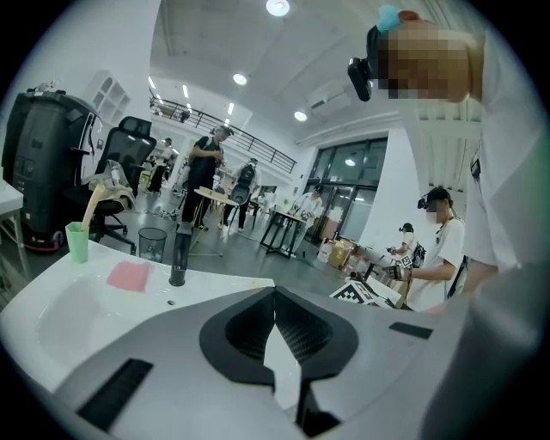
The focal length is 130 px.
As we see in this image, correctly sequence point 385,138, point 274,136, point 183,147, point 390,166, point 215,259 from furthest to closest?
point 274,136, point 183,147, point 385,138, point 390,166, point 215,259

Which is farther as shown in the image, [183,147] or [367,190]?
[183,147]

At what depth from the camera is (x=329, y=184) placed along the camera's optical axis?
16.732 feet

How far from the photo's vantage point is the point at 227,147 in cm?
532.7

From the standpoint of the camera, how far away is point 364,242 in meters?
3.064

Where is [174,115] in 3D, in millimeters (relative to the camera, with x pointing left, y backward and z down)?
(4579, -4034, -4786)

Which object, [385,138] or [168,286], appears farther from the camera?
[385,138]

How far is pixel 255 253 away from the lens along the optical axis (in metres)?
2.058

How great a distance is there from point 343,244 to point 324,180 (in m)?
3.233

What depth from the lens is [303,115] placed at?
15.194 ft

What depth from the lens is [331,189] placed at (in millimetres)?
5003

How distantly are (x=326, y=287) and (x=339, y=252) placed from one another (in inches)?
61.96

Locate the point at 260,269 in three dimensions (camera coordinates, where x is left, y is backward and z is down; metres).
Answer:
(0.180, -1.638, 0.648)

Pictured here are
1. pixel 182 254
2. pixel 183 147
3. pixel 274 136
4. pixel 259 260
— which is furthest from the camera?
pixel 274 136

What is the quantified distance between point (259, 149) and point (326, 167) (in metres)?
3.404

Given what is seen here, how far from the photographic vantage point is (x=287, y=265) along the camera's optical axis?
2.103 meters

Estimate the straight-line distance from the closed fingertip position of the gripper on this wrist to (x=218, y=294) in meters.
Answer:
0.357

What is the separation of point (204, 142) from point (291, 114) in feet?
17.937

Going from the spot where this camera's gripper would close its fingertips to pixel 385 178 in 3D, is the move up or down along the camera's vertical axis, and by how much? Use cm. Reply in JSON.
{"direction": "up", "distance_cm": 124.9}

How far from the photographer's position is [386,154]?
297.1cm

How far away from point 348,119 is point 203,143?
18.235ft

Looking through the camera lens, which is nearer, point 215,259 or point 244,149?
point 215,259

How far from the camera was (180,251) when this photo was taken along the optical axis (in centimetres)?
25.2

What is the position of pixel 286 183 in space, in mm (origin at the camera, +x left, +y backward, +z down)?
(-667, -6998, -2044)

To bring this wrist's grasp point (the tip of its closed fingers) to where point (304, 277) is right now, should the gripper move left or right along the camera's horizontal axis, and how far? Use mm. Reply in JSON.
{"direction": "right", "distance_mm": 463}

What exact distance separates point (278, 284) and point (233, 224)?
7.310ft

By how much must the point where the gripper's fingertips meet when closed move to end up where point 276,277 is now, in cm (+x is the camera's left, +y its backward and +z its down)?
(-1.4, -147.9, 68.1)
